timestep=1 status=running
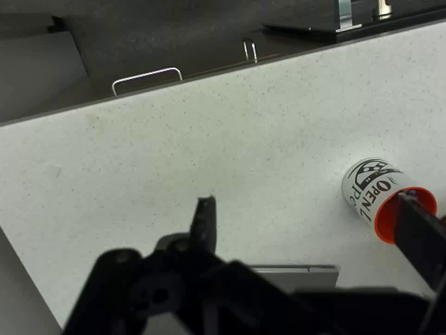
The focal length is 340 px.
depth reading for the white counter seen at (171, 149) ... 454 millimeters.
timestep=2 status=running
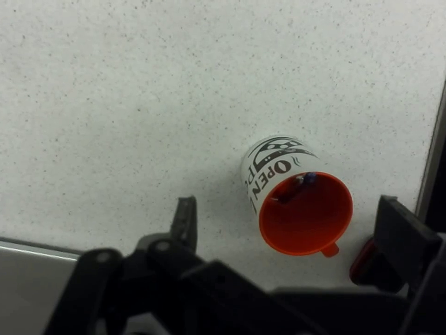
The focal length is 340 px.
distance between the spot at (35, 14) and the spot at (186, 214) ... 265 millimeters.
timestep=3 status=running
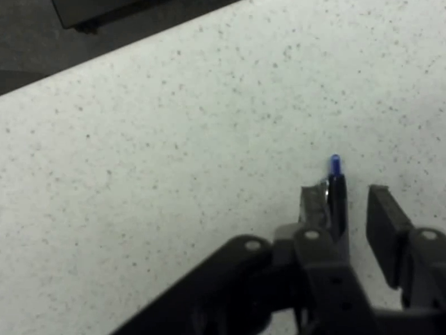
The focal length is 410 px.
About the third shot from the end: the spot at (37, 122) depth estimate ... 424 millimeters.
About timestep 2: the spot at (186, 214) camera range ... 139 millimeters.
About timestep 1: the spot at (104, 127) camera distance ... 434 millimeters.
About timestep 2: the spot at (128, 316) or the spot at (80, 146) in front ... The spot at (128, 316).
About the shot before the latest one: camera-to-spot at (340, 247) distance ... 437 millimeters.
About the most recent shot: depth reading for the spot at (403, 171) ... 211 millimeters.
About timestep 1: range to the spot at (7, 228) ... 475 millimeters.
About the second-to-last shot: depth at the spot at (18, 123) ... 331 millimeters.
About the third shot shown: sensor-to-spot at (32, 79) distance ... 996 millimeters.
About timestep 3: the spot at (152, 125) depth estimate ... 218 millimeters.
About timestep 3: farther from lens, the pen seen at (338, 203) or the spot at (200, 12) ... The spot at (200, 12).
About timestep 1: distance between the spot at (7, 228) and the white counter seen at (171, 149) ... 248 millimeters.
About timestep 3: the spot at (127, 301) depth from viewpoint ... 239 millimeters.
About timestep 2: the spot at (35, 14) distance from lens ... 296 millimeters.
